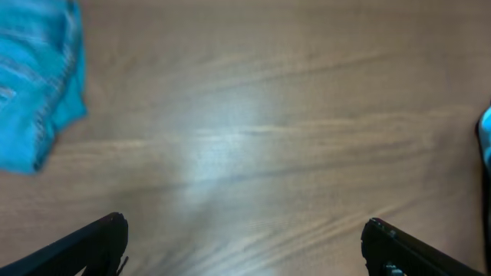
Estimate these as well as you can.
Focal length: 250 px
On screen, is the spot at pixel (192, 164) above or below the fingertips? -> above
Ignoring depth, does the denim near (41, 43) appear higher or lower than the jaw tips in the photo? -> higher
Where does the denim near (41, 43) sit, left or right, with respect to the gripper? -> left
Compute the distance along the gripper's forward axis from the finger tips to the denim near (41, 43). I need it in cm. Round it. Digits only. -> 23
